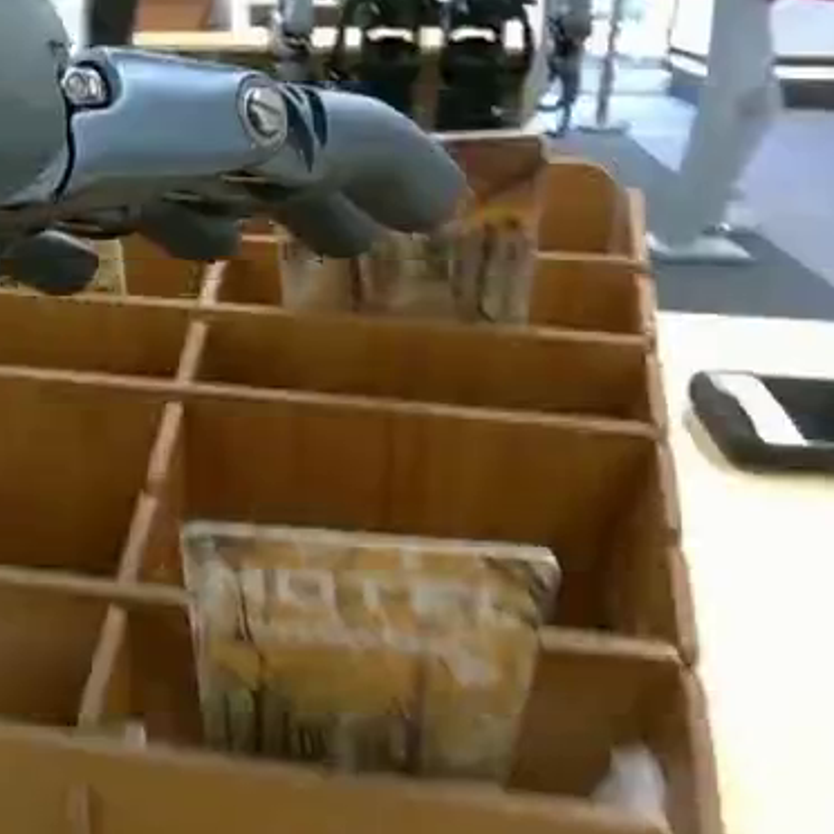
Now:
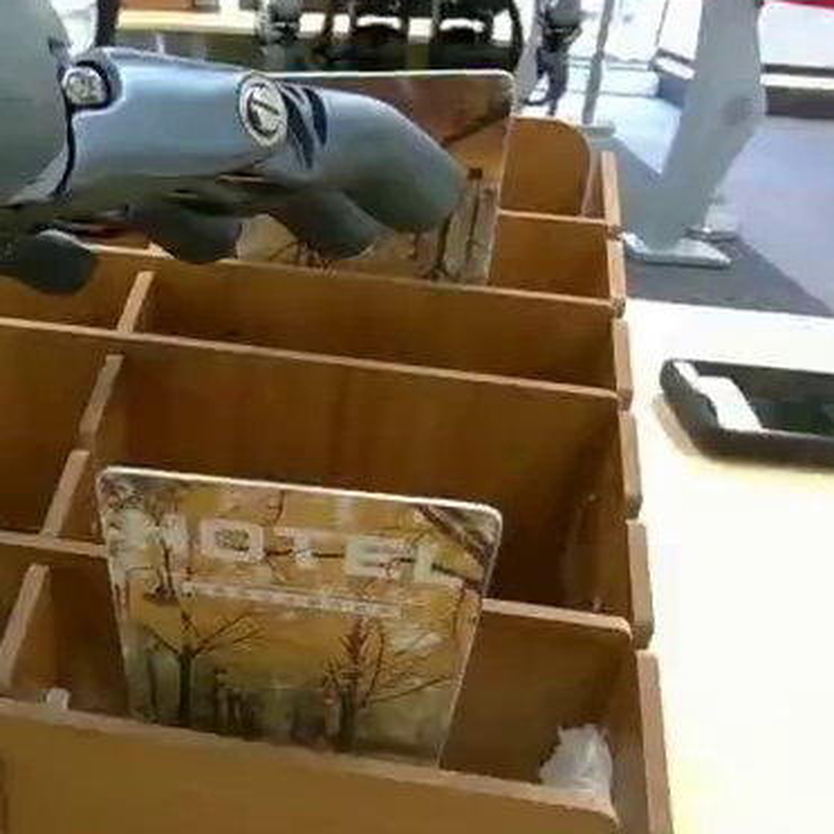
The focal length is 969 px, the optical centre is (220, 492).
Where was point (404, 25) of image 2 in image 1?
[416, 37]
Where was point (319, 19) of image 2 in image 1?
[331, 33]
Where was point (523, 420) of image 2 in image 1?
[565, 456]
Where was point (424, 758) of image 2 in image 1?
[487, 782]
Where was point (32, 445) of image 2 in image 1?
[101, 494]
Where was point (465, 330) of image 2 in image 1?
[505, 370]
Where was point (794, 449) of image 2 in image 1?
[825, 459]
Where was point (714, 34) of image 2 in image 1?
[725, 30]
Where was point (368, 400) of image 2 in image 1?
[417, 441]
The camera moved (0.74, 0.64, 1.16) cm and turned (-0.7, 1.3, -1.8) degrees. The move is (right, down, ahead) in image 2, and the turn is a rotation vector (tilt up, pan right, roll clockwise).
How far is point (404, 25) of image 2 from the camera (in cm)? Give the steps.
Same point in image 1: (416, 37)
Lens distortion: small
Corrected for the turn = (416, 37) rotated by (0.7, -1.3, 1.8) degrees = (409, 31)
Shift in y = 31 - 25 = 6 px, too small to triangulate
Depth by eye ≈ 176.3 cm
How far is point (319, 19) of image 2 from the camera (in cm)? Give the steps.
Same point in image 1: (331, 33)
Lens distortion: small
Corrected for the turn = (331, 33) rotated by (0.7, -1.3, 1.8) degrees = (324, 23)
Shift in x = 324 - 319 = 5 px, too small to triangulate
Depth by eye ≈ 180.2 cm
